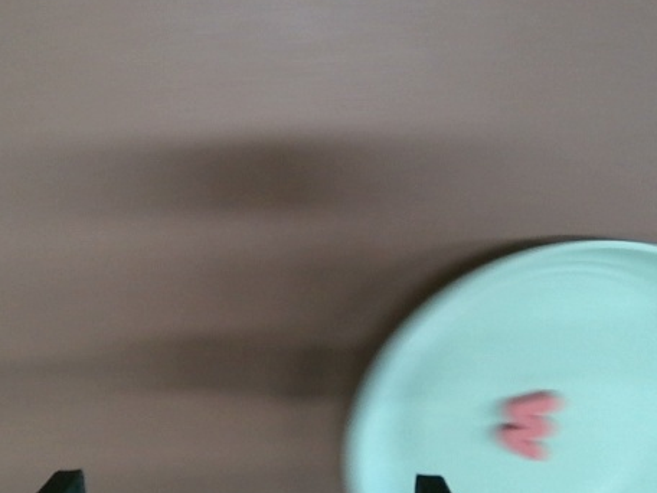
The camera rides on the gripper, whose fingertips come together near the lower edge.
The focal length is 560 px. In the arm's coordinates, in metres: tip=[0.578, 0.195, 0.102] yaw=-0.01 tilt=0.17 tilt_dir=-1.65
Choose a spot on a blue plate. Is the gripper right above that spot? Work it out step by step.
Blue plate: at (623, 330)
Spot straight below the gripper: (269, 346)
Error right in the picture ≈ 0.164 m
Error up in the picture ≈ 0.009 m
Picture right, in the arm's axes = (cos(yaw), sin(yaw)) = (cos(-0.01), sin(-0.01)) = (1.000, -0.010)
Picture up, in the arm's axes = (-sin(yaw), cos(yaw)) = (0.010, 1.000)
Move = error right * picture right + error up * picture up = 0.164 * (1.000, -0.010) + 0.009 * (0.010, 1.000) = (0.164, 0.007) m
New position = tip + move = (0.578, 0.195) + (0.164, 0.007) = (0.742, 0.202) m
Distance to move = sqrt(0.164^2 + 0.007^2) = 0.164 m
Lined up (within 0.02 m)? 0.164 >= 0.02, so no
